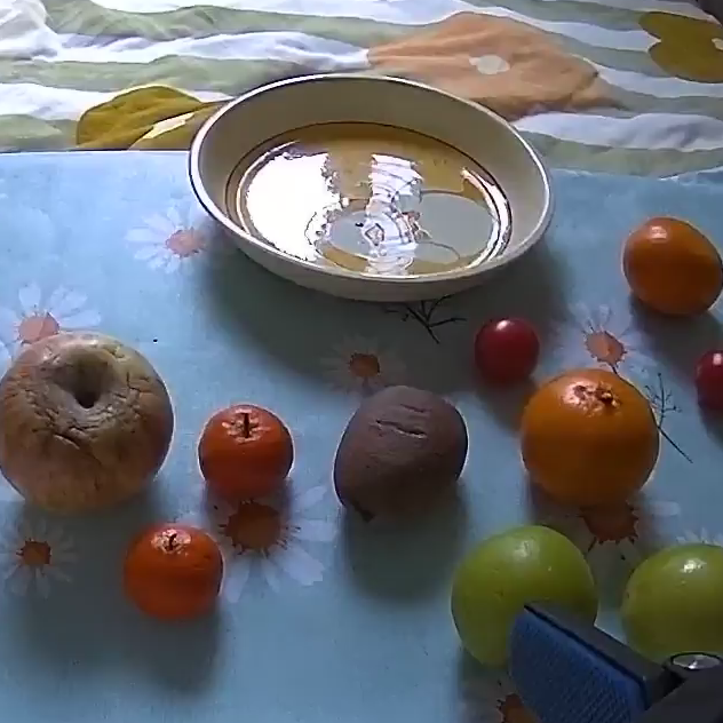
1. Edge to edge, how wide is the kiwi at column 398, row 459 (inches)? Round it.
Best guess: 2in.
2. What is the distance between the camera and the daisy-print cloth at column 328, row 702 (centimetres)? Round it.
Roughly 30cm.
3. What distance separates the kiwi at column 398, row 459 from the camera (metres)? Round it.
0.32m or so.
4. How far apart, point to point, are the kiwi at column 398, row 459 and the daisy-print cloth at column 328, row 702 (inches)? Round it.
I'd say 4in.
